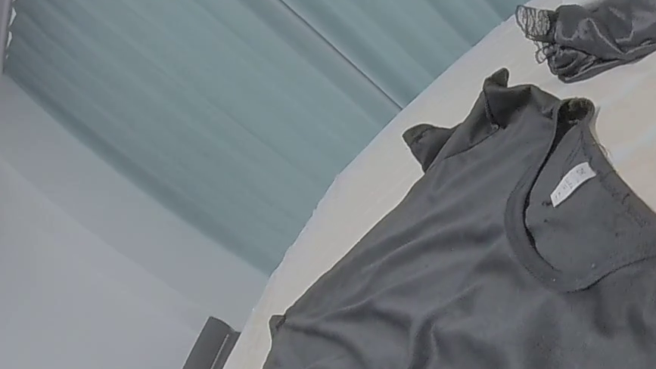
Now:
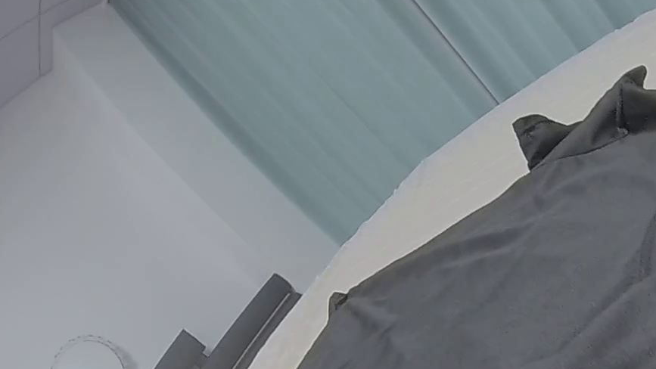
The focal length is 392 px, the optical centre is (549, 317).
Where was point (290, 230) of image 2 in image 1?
[218, 269]
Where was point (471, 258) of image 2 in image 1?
[383, 257]
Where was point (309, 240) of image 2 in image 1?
[237, 275]
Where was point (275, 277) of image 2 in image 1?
[211, 320]
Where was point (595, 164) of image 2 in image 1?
[474, 159]
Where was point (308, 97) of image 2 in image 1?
[213, 132]
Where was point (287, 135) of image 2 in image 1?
[198, 175]
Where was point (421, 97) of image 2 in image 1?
[326, 115]
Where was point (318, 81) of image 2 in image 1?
[222, 115]
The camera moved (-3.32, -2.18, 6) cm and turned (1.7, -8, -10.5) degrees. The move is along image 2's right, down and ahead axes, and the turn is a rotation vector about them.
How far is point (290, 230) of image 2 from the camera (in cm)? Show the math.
Same point in image 1: (218, 269)
Lens distortion: too large to triangulate
Depth ≈ 226.9 cm
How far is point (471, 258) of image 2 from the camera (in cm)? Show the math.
Same point in image 1: (383, 257)
Lens distortion: too large to triangulate
Depth ≈ 33.4 cm
